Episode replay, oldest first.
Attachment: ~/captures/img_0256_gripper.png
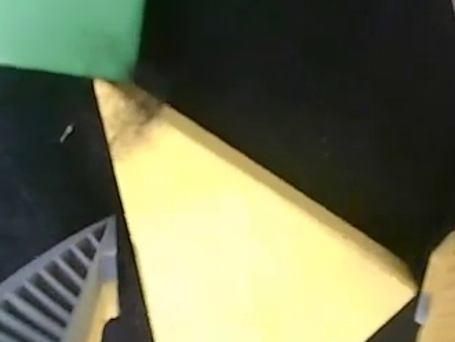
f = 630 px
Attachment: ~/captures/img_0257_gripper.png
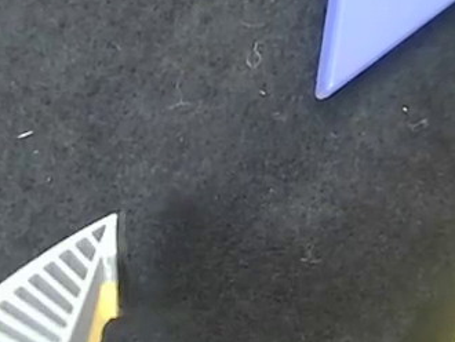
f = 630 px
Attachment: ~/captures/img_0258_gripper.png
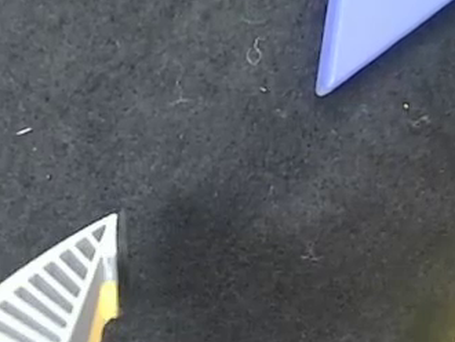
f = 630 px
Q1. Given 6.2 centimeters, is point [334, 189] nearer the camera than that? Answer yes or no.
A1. no

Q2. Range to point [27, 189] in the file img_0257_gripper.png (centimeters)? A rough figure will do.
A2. 14 centimeters

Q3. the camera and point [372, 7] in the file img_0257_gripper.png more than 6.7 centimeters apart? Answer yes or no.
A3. yes

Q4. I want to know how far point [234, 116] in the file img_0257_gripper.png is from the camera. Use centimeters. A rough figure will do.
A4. 14 centimeters

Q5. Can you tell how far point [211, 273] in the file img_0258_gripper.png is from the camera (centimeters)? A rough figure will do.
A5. 14 centimeters

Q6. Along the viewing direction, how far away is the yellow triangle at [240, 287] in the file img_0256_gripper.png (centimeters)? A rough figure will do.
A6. 12 centimeters

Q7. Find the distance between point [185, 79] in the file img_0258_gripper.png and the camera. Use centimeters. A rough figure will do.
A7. 14 centimeters

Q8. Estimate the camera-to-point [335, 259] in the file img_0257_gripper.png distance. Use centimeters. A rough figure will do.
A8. 14 centimeters

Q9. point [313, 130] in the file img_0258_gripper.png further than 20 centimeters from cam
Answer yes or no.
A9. no

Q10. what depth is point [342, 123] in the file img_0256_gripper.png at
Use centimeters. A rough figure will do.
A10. 11 centimeters

